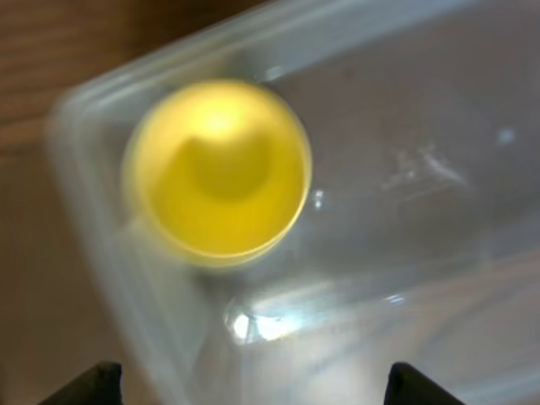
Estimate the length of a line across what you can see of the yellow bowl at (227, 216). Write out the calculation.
Actual span ≈ 7.3 cm
Edge pixels: (162, 103), (282, 237)
Apparent span = √((282 − 162)² + (237 − 103)²) = 180 px
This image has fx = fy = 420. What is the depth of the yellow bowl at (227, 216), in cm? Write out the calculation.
Depth = focal length × actual span ÷ apparent span = 420 × 7.3 ÷ 180 = 17.0 cm
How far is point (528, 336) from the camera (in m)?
0.29
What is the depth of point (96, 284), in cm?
28.1
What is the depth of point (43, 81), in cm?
24.9
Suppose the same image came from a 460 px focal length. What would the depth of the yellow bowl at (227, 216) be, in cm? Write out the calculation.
Depth = focal length × actual span ÷ apparent span = 460 × 7.3 ÷ 180 = 18.7 cm
